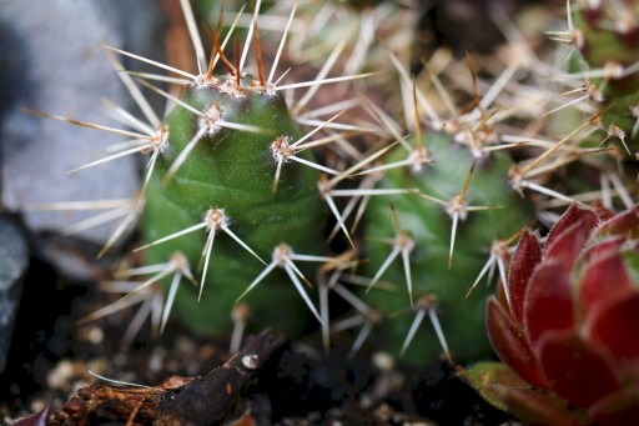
### Find the true width of the green cactus segment at (240, 198).
2.4 centimetres

### What distance is the red leaf at (512, 344) from the camera at?
14.6 centimetres

### Sanity check: how long is the green cactus segment at (240, 198) really?
3.4 centimetres

